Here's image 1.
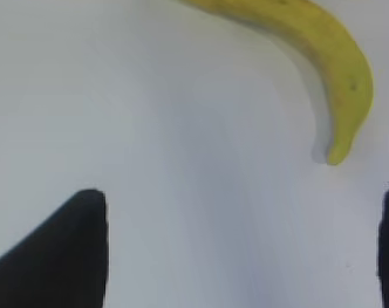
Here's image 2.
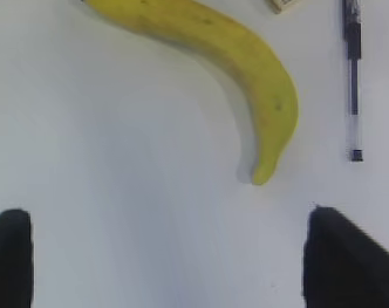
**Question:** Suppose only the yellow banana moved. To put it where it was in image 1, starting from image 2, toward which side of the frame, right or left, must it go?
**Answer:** right

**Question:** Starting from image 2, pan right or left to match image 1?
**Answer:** left

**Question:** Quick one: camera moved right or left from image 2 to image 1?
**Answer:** left

